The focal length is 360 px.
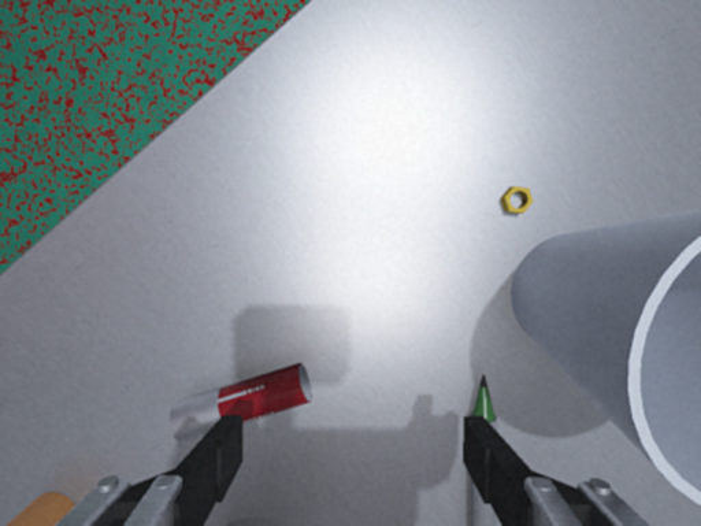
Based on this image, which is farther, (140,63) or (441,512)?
(140,63)

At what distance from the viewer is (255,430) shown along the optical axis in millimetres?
201

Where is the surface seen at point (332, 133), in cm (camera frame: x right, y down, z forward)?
(-0.9, -6.7, 18.3)

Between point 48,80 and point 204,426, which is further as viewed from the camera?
point 48,80

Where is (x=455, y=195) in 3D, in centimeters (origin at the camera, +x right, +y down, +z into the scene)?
(5.5, -3.6, 18.7)

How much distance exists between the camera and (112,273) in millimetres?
191

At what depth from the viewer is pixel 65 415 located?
0.200m

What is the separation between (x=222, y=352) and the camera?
196mm

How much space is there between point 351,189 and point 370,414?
0.408 feet

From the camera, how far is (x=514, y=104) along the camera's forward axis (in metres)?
0.182

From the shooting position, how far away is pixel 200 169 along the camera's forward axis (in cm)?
18.5

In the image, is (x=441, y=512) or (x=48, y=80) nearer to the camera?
(x=441, y=512)

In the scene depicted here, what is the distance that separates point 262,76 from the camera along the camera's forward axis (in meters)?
0.180

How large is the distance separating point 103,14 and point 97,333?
920 millimetres

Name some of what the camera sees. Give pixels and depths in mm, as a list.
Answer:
- battery (241, 402): 178 mm
- cup (608, 323): 104 mm
- nut (525, 199): 184 mm

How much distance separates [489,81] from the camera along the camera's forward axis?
0.181 metres

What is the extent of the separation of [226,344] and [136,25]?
91.1 centimetres

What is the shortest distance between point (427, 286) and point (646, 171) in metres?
0.128
